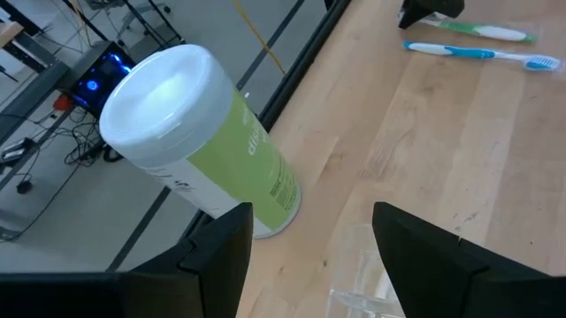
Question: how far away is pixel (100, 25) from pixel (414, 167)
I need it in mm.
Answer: 3863 millimeters.

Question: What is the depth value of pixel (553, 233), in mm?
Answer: 254 millimeters.

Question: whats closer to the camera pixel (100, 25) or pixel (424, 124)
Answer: Pixel (424, 124).

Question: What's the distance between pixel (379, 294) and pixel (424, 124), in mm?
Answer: 209 millimeters.

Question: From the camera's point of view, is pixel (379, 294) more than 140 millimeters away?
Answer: Yes.

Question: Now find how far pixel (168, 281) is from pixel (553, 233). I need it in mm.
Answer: 335 millimeters.

